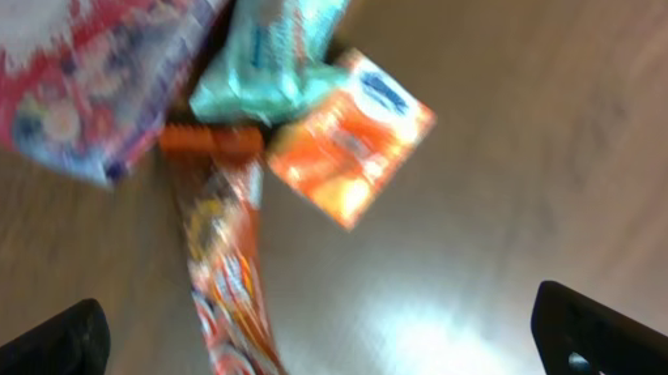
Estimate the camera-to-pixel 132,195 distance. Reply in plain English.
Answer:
The camera is separated from pixel 132,195 by 20.8 cm.
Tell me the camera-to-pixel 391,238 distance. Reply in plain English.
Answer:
The depth of pixel 391,238 is 24.6 cm.
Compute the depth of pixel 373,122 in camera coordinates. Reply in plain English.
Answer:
From the viewpoint of this photo, pixel 373,122 is 20.4 cm away.
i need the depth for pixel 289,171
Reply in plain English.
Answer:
The distance from the camera to pixel 289,171 is 20.2 cm.
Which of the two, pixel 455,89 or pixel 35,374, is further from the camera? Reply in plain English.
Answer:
In terms of distance to the camera, between pixel 455,89 and pixel 35,374 the larger belongs to pixel 455,89.
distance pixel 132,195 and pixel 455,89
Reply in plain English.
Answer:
The estimated distance from pixel 455,89 to pixel 132,195 is 18.5 cm.
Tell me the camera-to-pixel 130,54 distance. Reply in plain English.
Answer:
Pixel 130,54 lies at roughly 15.1 cm from the camera.
